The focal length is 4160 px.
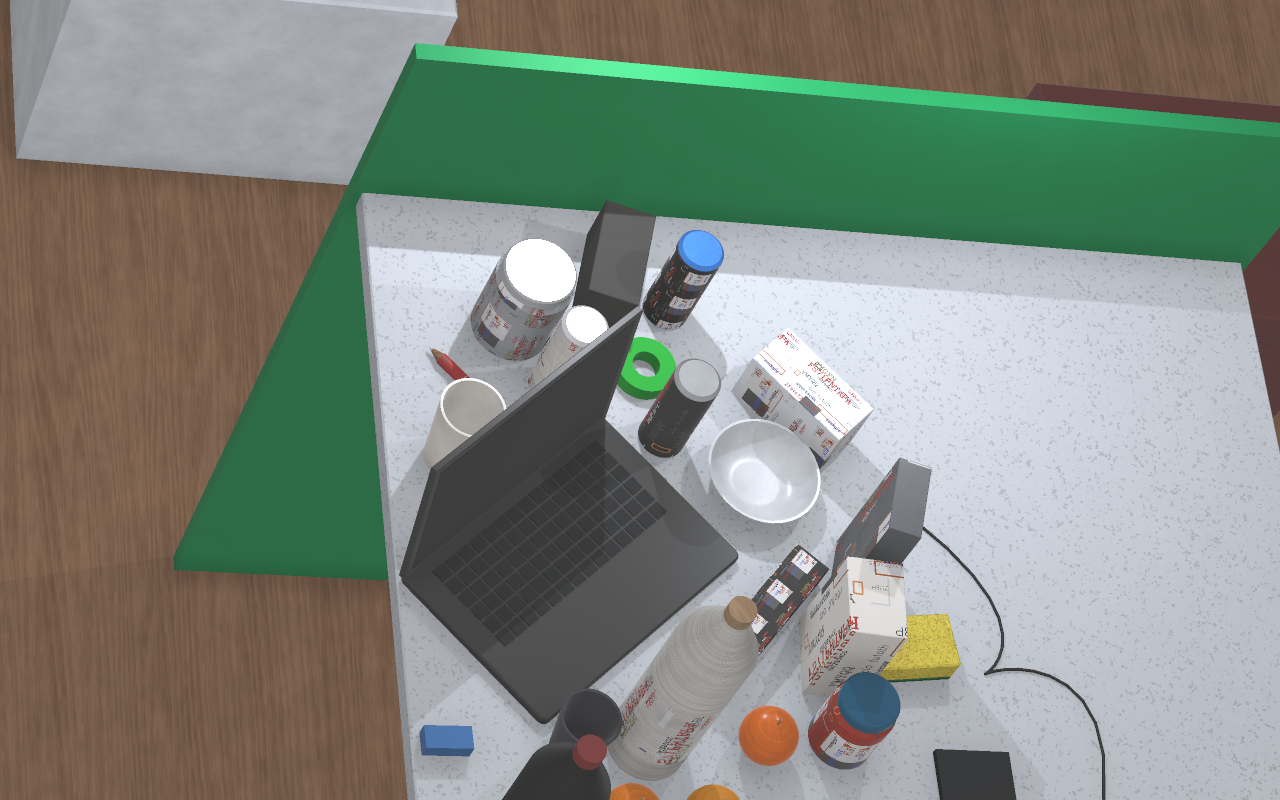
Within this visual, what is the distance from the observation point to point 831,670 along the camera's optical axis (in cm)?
440.2

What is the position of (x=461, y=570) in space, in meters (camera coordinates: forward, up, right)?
(4.378, -0.179, -0.188)

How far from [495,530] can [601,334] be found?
0.806ft

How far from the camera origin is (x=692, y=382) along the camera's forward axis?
14.571 ft

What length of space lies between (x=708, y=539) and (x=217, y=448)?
3.746ft

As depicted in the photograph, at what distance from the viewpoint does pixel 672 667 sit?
4169 millimetres

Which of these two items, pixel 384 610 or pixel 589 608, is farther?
pixel 384 610

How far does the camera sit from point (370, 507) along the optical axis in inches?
206.47

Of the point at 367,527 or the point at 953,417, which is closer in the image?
the point at 953,417

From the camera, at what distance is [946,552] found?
4600mm

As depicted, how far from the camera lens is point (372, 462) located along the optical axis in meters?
5.141

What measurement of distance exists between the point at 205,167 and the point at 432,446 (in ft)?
4.370

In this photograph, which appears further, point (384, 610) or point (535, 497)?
point (384, 610)

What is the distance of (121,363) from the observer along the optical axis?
17.927 ft

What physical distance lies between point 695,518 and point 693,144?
417 mm

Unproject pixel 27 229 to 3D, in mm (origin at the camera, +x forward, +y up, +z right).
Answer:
(5522, 226, -813)

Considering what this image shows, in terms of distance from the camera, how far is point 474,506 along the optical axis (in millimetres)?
4373
